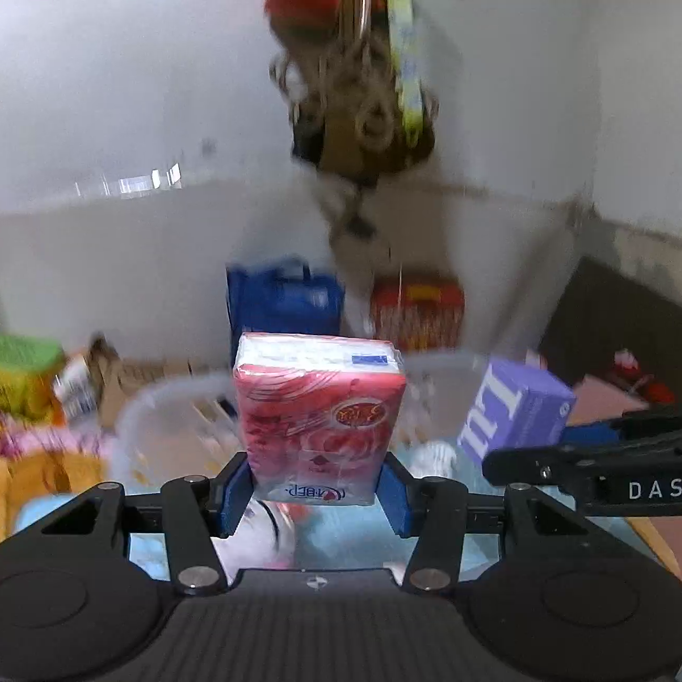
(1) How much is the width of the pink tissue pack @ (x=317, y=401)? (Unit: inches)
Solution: 1.9in.
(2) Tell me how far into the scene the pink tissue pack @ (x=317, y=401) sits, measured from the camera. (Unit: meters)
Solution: 0.118m.
